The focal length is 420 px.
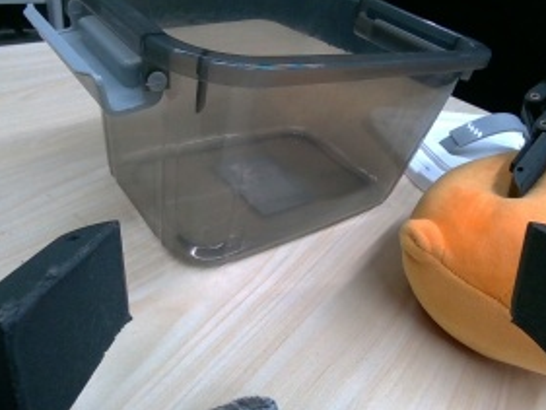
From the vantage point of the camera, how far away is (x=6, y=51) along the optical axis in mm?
421

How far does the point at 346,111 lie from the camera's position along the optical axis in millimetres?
225

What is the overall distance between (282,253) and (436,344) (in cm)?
10.5

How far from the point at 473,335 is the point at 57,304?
0.688 ft

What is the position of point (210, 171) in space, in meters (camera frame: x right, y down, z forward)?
(-0.030, -0.016, 0.203)

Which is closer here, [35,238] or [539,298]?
[539,298]

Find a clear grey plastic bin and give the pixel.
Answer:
(259, 65)

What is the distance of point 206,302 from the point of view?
0.228 meters

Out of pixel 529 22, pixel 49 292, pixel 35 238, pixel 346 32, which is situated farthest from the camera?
pixel 529 22

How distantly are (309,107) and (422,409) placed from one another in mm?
157

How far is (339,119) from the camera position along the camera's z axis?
226 millimetres

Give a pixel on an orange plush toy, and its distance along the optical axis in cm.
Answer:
(473, 259), 20.1 cm

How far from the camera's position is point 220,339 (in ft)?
0.693

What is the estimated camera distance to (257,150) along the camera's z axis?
20.5 cm

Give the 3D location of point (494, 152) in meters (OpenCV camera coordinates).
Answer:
(0.230, -0.055, 0.433)

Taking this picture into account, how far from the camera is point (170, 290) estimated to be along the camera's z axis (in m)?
0.229

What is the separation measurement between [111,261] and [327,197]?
0.656ft

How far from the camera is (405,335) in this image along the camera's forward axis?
23.7 centimetres

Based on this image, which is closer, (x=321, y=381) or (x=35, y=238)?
(x=321, y=381)
